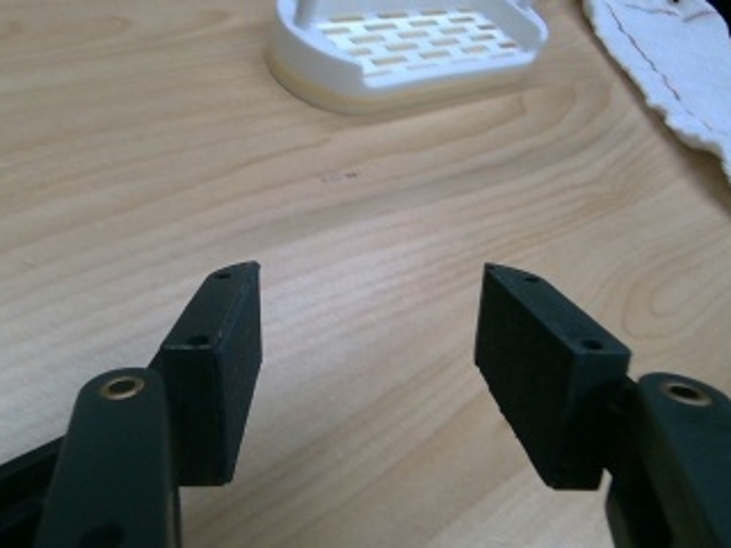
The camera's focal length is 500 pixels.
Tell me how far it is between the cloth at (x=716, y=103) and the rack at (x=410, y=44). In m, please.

0.227 m

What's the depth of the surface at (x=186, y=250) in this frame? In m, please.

0.155 m

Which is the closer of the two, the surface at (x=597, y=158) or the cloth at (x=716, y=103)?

the surface at (x=597, y=158)

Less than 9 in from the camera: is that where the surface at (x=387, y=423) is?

yes

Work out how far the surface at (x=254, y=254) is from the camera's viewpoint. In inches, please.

6.4 in

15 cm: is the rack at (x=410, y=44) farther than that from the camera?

yes

